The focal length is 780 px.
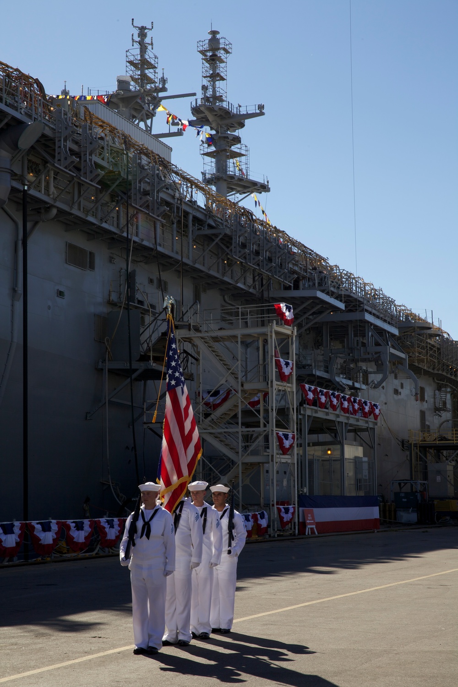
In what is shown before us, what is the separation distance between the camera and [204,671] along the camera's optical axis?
7.86 m

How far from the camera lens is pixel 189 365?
121 feet

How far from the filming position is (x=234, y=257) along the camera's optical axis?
38094 millimetres

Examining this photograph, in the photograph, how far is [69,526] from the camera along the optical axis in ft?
71.4

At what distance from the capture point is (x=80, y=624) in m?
10.6

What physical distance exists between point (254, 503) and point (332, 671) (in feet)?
94.2

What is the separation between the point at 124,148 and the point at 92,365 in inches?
346

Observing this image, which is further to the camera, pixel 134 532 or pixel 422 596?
pixel 422 596

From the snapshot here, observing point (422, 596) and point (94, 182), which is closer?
point (422, 596)

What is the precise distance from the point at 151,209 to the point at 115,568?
57.0 feet

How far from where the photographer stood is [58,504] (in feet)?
92.3

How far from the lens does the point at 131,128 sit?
3941cm

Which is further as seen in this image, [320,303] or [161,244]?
[320,303]

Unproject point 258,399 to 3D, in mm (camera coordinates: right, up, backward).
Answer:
(1258, -2334, -32719)

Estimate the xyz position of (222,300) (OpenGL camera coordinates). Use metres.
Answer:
(-0.34, 2.32, -42.34)

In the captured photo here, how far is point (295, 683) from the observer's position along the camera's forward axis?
728cm

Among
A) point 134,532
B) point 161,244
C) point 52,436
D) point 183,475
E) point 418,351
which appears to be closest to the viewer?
point 134,532

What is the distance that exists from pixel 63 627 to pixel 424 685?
5210mm

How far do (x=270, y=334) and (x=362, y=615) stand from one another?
1938 cm

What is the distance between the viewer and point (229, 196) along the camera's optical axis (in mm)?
53531

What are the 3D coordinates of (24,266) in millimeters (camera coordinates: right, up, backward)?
(-6467, 2426, -24672)

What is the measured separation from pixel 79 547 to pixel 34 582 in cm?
615

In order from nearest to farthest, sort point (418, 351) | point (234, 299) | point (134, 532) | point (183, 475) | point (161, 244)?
point (134, 532)
point (183, 475)
point (161, 244)
point (234, 299)
point (418, 351)
